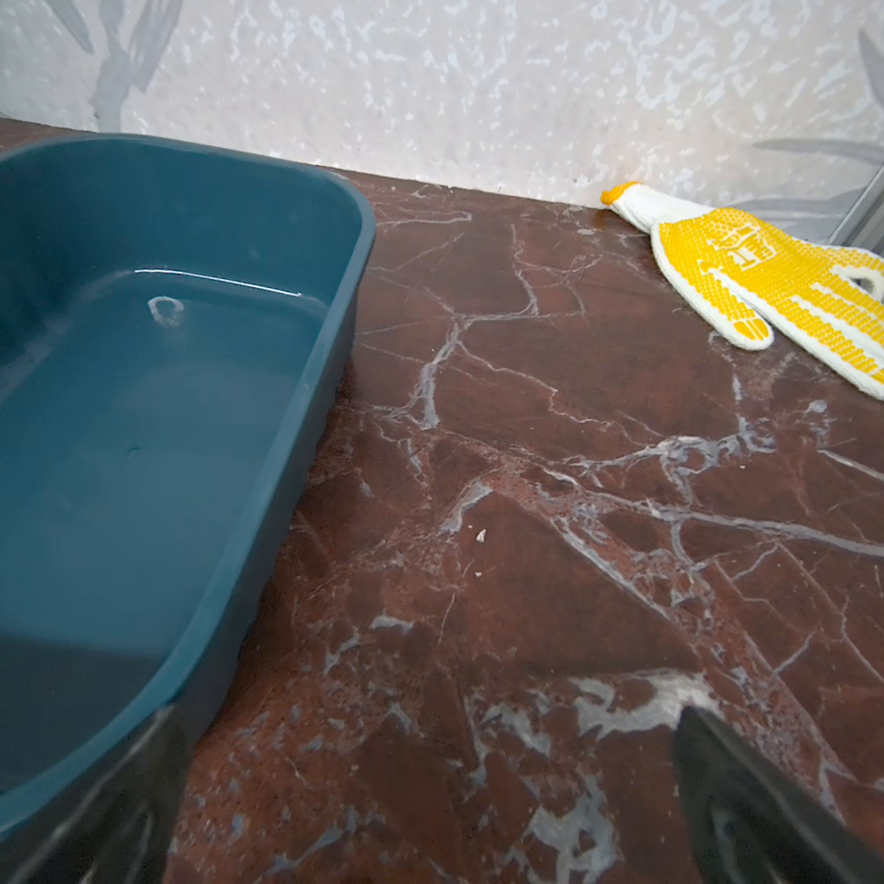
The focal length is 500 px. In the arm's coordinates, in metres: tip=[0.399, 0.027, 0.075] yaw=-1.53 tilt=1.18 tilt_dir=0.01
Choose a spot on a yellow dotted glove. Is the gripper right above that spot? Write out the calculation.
Yellow dotted glove: at (791, 292)
Where the gripper would land: (411, 789)
Error right in the image ~ 0.233 m
Error up in the image ~ 0.255 m
Image right, in the arm's axes = (cos(yaw), sin(yaw)) = (cos(-1.53), sin(-1.53)) = (0.041, -0.999)
Image up, in the arm's axes = (-sin(yaw), cos(yaw)) = (0.999, 0.041)
Move = error right * image right + error up * image up = 0.233 * (0.041, -0.999) + 0.255 * (0.999, 0.041) = (0.264, -0.222) m
New position = tip + move = (0.399, 0.027) + (0.264, -0.222) = (0.663, -0.195) m
Length of the move = sqrt(0.264**2 + (-0.222)**2) = 0.345 m
Lined up (within 0.02 m)? 0.345 >= 0.02, so no
